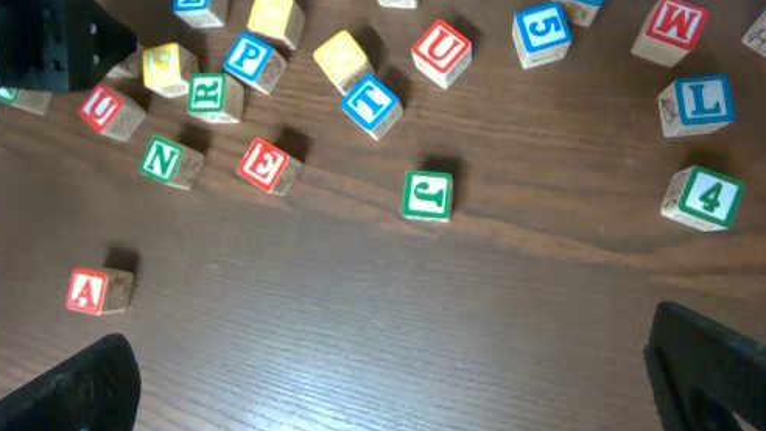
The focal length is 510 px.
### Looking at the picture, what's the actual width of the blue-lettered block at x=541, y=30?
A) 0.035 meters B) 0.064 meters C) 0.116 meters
A)

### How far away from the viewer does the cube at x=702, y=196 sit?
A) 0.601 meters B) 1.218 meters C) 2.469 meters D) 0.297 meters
D)

